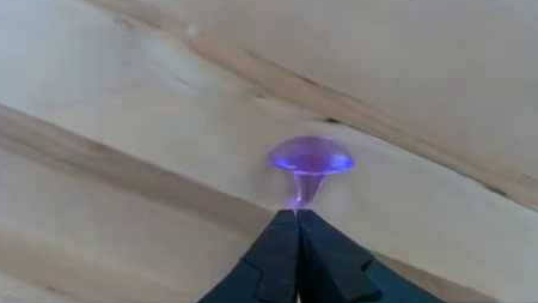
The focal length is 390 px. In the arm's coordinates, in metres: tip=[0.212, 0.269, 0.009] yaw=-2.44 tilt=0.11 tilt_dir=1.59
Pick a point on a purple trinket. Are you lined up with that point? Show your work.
Purple trinket: at (310, 164)
Where the gripper would land: (299, 195)
Error right in the picture: about 0.003 m
Error up in the picture: about 0.012 m
Picture right, in the arm's axes = (cos(yaw), sin(yaw)) = (cos(-2.44), sin(-2.44)) = (-0.764, -0.645)
Picture up, in the arm's axes = (-sin(yaw), cos(yaw)) = (0.645, -0.764)
Move = error right * picture right + error up * picture up = 0.003 * (-0.764, -0.645) + 0.012 * (0.645, -0.764) = (0.005, -0.011) m
Target = tip + move = (0.212, 0.269) + (0.005, -0.011) = (0.217, 0.258) m
Distance to move = sqrt(0.005^2 + (-0.011)^2) = 0.012 m
Lined up (within 0.02 m)? 0.012 < 0.02, so yes
